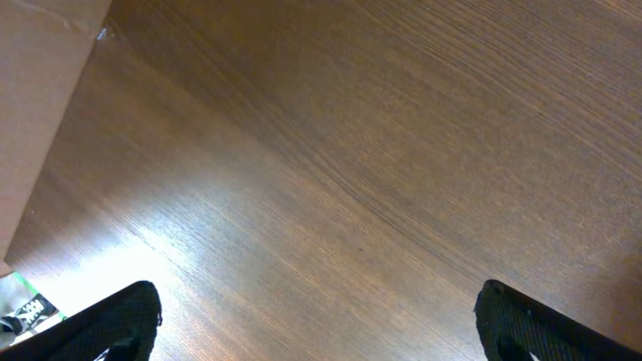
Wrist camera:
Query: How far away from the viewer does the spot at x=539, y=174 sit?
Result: 306mm
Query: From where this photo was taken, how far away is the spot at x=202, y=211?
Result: 402mm
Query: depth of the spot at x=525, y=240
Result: 315mm
